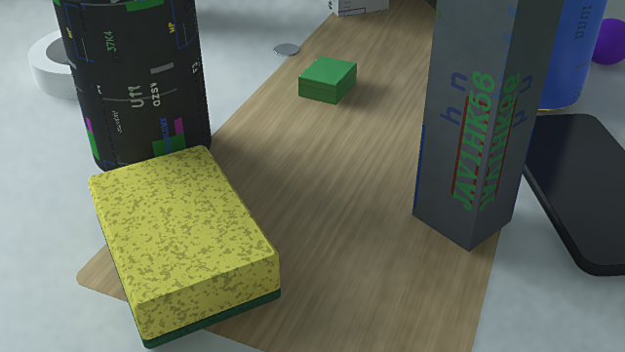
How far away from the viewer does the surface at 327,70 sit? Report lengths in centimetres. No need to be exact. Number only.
50
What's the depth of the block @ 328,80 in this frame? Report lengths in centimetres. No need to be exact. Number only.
48
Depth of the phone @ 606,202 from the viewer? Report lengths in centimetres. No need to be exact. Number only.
38
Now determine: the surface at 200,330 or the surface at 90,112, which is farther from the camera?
surface at 90,112
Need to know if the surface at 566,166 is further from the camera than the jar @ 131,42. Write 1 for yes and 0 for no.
1
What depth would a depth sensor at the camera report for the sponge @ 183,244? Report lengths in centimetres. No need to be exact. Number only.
32
